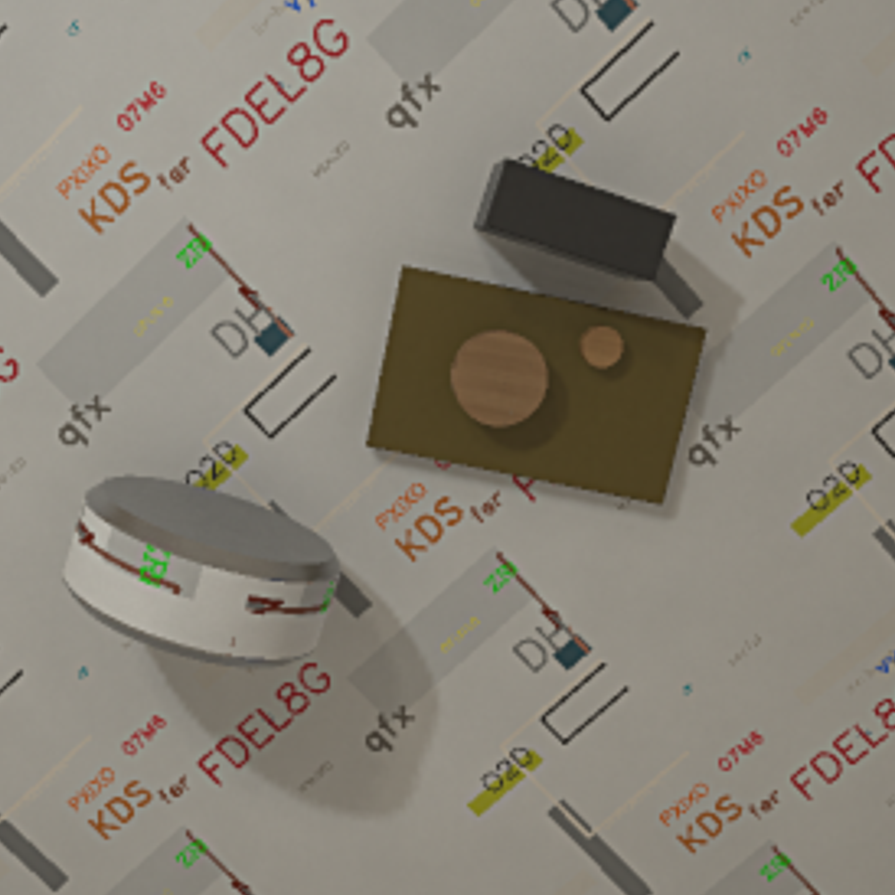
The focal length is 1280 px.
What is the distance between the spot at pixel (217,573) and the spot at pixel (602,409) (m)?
0.151

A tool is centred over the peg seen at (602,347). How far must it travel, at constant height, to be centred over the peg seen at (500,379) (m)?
0.036

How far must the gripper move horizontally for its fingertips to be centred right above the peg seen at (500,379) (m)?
0.033

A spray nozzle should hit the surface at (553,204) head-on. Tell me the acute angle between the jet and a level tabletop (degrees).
90

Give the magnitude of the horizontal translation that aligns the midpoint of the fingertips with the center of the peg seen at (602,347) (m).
0.069

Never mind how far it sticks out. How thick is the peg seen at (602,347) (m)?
0.014

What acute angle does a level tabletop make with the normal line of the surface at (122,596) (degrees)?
63

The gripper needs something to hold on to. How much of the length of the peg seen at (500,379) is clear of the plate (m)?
0.013

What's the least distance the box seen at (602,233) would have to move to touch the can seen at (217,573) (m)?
0.114

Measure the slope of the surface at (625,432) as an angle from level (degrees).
0

